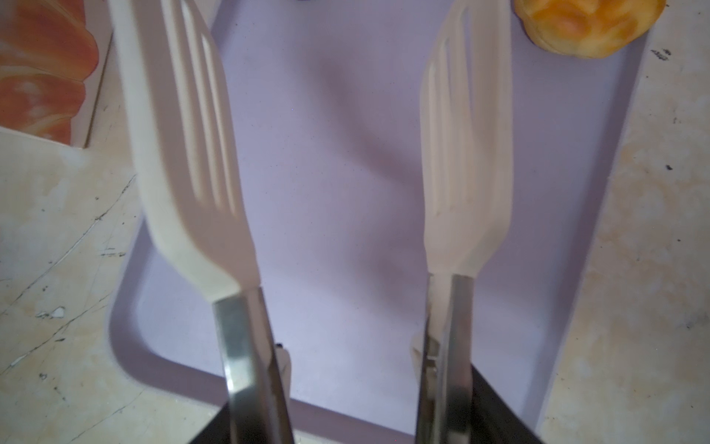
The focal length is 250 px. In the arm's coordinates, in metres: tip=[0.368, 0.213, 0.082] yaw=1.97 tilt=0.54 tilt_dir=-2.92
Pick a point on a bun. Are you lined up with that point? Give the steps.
Bun: pixel (580, 28)
Going straight down, the gripper lands at: (346, 308)
Error right in the image: about 0.145 m
Error up in the image: about 0.163 m
Image right, in the arm's axes = (cos(yaw), sin(yaw)) = (cos(1.97), sin(1.97)) = (-0.389, 0.921)
Image up, in the arm's axes = (-sin(yaw), cos(yaw)) = (-0.921, -0.389)
Move = error right * image right + error up * image up = 0.145 * (-0.389, 0.921) + 0.163 * (-0.921, -0.389) = (-0.207, 0.070) m
Target = tip + move = (0.368, 0.213) + (-0.207, 0.070) = (0.161, 0.283) m
Distance to move = sqrt((-0.207)^2 + 0.070^2) = 0.219 m
Lined up (within 0.02 m)? 0.219 >= 0.02, so no
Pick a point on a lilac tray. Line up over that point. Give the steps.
Lilac tray: pixel (324, 63)
Going straight down, the gripper lands at: (346, 308)
Error right in the image: about -0.015 m
Error up in the image: about 0.145 m
Image right, in the arm's axes = (cos(yaw), sin(yaw)) = (cos(1.97), sin(1.97)) = (-0.389, 0.921)
Image up, in the arm's axes = (-sin(yaw), cos(yaw)) = (-0.921, -0.389)
Move = error right * image right + error up * image up = -0.015 * (-0.389, 0.921) + 0.145 * (-0.921, -0.389) = (-0.128, -0.070) m
Target = tip + move = (0.368, 0.213) + (-0.128, -0.070) = (0.240, 0.143) m
Distance to move = sqrt((-0.128)^2 + (-0.070)^2) = 0.146 m
Already lined up (within 0.02 m)? 0.146 >= 0.02, so no
